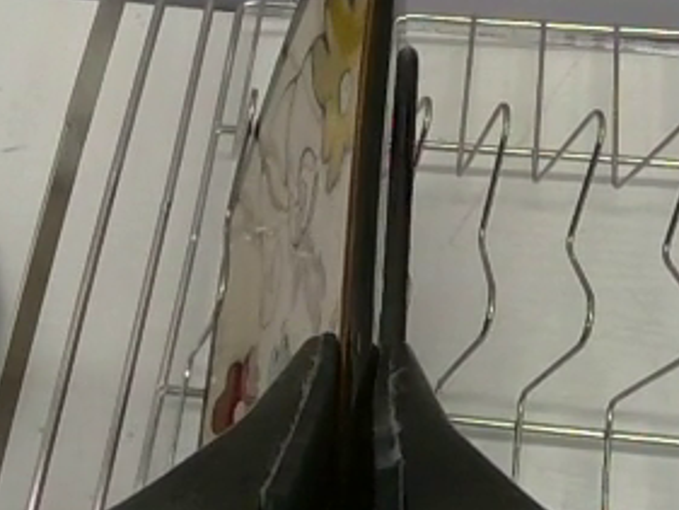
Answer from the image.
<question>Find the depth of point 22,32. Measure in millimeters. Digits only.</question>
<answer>459</answer>
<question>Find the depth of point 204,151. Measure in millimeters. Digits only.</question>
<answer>420</answer>
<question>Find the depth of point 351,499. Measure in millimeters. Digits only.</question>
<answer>121</answer>
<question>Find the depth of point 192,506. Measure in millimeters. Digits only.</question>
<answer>83</answer>
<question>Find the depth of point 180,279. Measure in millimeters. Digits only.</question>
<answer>398</answer>
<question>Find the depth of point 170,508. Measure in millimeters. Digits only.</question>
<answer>83</answer>
